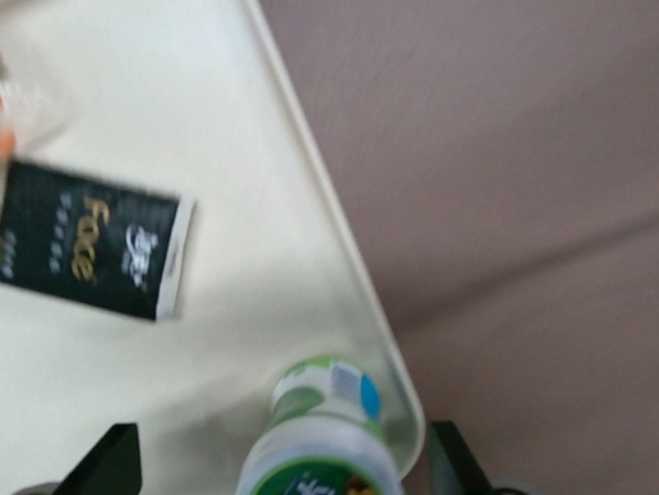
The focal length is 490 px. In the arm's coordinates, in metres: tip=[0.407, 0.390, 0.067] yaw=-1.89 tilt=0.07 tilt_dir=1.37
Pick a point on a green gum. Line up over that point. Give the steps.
Green gum: at (321, 486)
Going straight down, the gripper lands at: (289, 427)
Gap right in the picture ~ 0.010 m
Gap up in the picture ~ -0.016 m
Picture right, in the arm's axes = (cos(yaw), sin(yaw)) = (cos(-1.89), sin(-1.89)) = (-0.314, -0.949)
Picture up, in the arm's axes = (-sin(yaw), cos(yaw)) = (0.949, -0.314)
Move = gap right * picture right + gap up * picture up = 0.010 * (-0.314, -0.949) + (-0.016) * (0.949, -0.314) = (-0.018, -0.004) m
New position = tip + move = (0.407, 0.390) + (-0.018, -0.004) = (0.389, 0.386) m
Distance to move = sqrt((-0.018)**2 + (-0.004)**2) = 0.018 m
Lined up before moving (within 0.02 m)? 0.018 < 0.02, so yes
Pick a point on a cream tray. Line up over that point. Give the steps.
Cream tray: at (96, 372)
Going straight down, the gripper lands at: (289, 427)
Gap right in the picture ~ -0.103 m
Gap up in the picture ~ -0.011 m (measured in the arm's xy plane; from this camera angle, the point appears above the landing spot)
Picture right, in the arm's axes = (cos(yaw), sin(yaw)) = (cos(-1.89), sin(-1.89)) = (-0.314, -0.949)
Picture up, in the arm's axes = (-sin(yaw), cos(yaw)) = (0.949, -0.314)
Move = gap right * picture right + gap up * picture up = -0.103 * (-0.314, -0.949) + (-0.011) * (0.949, -0.314) = (0.022, 0.101) m
New position = tip + move = (0.407, 0.390) + (0.022, 0.101) = (0.429, 0.491) m
Distance to move = sqrt(0.022**2 + 0.101**2) = 0.103 m
Lined up before moving (within 0.02 m)? 0.103 >= 0.02, so no
